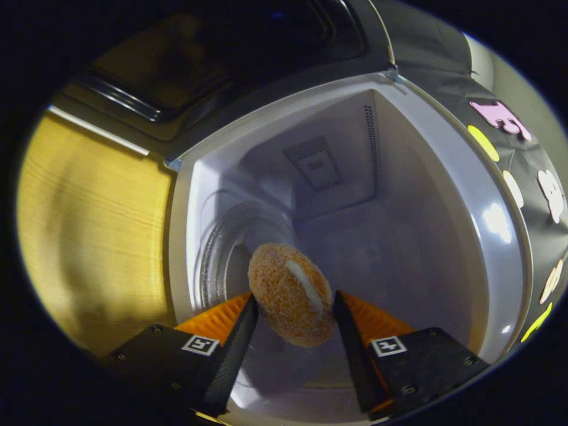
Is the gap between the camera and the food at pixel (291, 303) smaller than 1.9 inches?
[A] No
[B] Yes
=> [A]
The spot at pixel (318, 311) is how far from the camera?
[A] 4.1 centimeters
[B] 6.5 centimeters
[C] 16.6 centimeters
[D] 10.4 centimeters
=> [D]
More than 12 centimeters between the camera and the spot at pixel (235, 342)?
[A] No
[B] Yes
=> [A]
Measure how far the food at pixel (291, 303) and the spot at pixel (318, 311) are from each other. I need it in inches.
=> 0.7 inches.
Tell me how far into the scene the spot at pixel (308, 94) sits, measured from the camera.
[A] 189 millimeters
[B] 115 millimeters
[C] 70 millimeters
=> [B]
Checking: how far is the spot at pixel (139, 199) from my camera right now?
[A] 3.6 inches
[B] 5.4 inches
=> [B]
